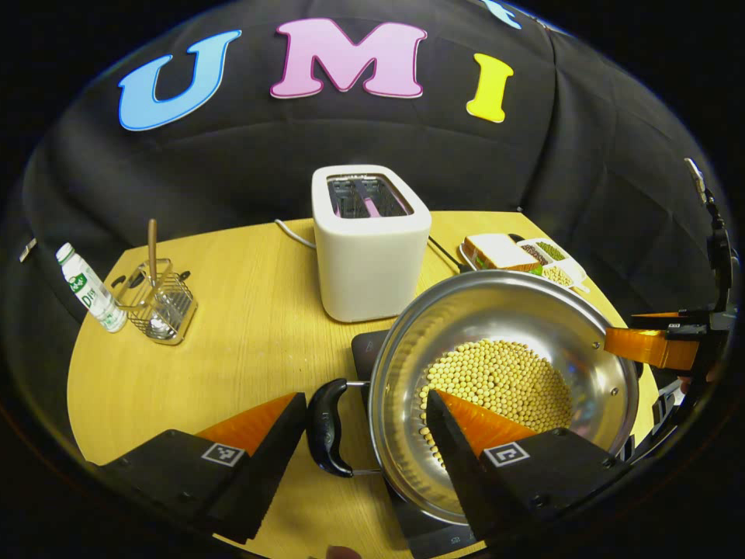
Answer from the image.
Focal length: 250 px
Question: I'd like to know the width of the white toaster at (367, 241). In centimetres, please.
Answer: 11.3 cm

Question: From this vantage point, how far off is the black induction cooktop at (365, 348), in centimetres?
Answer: 24.3 cm

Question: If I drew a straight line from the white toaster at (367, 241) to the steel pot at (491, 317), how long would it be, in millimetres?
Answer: 147 mm

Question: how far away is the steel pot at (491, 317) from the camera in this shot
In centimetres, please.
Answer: 22.6 cm

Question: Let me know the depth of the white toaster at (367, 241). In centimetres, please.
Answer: 23.1 cm

